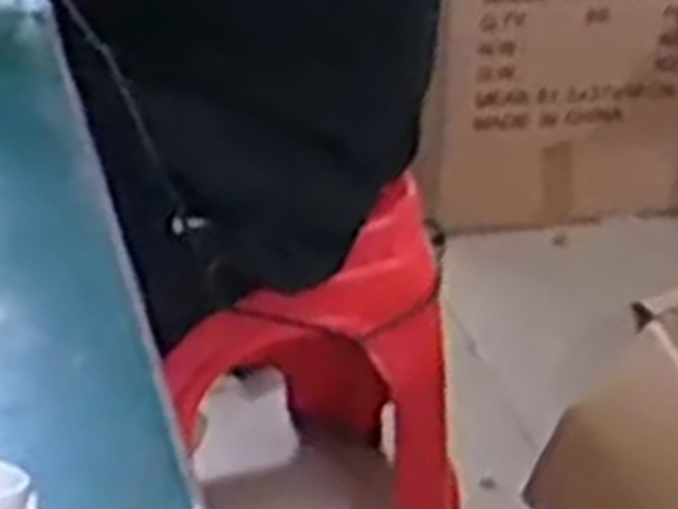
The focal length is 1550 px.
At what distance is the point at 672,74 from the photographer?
6.145 feet

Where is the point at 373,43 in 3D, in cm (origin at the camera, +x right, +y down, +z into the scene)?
(2.7, -16.3, 119.2)

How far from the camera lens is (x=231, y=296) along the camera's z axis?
1.037m

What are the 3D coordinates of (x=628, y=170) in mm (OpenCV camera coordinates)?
(364, -107, 1941)

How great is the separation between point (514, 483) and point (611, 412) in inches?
19.37

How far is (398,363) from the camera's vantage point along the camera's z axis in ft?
4.173

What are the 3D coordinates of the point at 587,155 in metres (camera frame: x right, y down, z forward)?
(0.312, -0.124, 1.932)

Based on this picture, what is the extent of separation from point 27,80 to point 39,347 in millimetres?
217

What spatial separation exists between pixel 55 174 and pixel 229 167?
0.377 m

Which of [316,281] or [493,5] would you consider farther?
[493,5]

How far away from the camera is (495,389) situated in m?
1.608

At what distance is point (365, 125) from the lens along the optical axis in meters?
1.229

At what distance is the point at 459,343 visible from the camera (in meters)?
1.920

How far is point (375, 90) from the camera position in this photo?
3.987 feet

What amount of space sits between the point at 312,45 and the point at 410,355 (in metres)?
0.270

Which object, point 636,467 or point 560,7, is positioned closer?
point 636,467

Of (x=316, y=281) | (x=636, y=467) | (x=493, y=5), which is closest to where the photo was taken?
(x=636, y=467)

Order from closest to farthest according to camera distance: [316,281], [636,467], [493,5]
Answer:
1. [636,467]
2. [316,281]
3. [493,5]

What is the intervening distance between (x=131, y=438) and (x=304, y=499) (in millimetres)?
974

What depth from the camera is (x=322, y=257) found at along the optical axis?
118.2 centimetres

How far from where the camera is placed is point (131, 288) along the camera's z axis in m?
0.637

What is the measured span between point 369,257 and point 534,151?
2.375 ft
